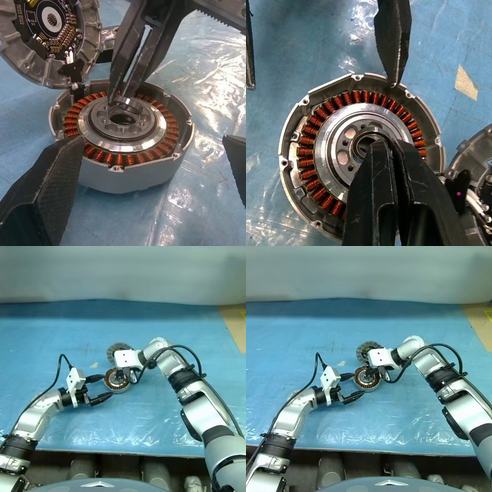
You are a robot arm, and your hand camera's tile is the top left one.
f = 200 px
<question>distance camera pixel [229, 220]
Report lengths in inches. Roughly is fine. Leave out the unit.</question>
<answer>5</answer>
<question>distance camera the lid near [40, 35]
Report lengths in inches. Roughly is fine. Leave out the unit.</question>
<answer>5</answer>
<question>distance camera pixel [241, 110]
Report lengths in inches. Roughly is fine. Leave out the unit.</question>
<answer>8</answer>
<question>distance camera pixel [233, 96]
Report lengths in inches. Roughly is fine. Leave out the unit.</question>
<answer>9</answer>
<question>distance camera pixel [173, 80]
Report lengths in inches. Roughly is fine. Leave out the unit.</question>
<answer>10</answer>
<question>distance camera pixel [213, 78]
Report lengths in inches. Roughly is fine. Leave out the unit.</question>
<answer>10</answer>
